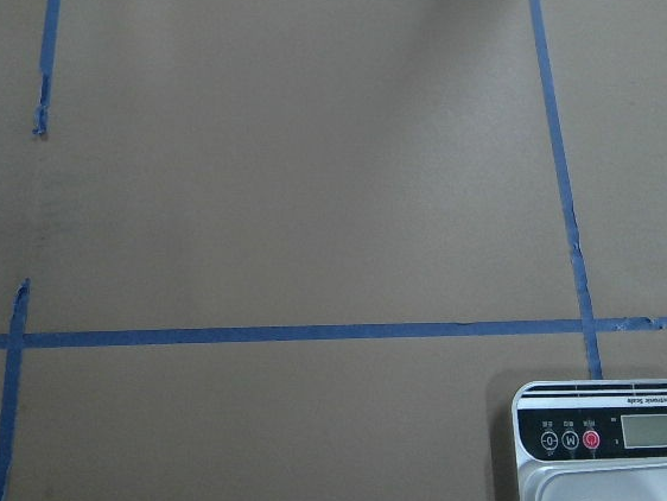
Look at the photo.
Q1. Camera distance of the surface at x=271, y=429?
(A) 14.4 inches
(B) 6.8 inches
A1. A

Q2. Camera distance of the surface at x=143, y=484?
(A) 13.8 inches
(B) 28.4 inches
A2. A

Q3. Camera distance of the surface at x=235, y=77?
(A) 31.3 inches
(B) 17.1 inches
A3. B

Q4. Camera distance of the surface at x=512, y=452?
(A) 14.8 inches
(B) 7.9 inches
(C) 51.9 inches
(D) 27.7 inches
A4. A

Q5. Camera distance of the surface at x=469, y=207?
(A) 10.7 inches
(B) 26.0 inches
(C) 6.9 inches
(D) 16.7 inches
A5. D

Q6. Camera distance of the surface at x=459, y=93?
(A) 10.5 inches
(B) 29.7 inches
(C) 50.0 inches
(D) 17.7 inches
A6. D

